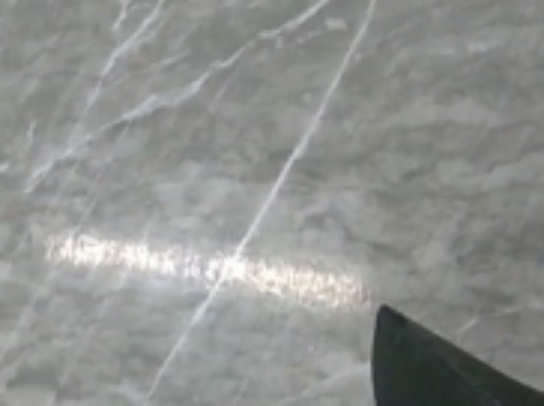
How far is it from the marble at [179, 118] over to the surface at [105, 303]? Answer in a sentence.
The Euclidean distance from the marble at [179, 118] to the surface at [105, 303] measures 8.9cm.

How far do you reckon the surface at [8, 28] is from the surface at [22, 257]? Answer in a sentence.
In the real scene, the surface at [8, 28] and the surface at [22, 257] are separated by 12.4cm, point to point.

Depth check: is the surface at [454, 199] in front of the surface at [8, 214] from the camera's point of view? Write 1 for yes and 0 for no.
1

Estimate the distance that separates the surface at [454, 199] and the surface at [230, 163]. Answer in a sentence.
As the crow flies, the surface at [454, 199] to the surface at [230, 163] is 9.3cm.

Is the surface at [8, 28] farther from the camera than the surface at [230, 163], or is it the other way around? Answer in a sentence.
From the camera's viewpoint, the farther of the surface at [8, 28] and the surface at [230, 163] is the surface at [8, 28].

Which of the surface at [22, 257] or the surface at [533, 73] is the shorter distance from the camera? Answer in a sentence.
In the depth comparison of the surface at [22, 257] and the surface at [533, 73], the closer one is the surface at [533, 73].

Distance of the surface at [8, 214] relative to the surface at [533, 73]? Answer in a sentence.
Taking depth into account, the surface at [533, 73] and the surface at [8, 214] are 23.8cm apart.

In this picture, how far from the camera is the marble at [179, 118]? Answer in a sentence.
In this image, the depth of the marble at [179, 118] is roughly 34.7cm.

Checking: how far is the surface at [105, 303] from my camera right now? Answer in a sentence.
The distance from the camera to the surface at [105, 303] comes out to 33.6cm.

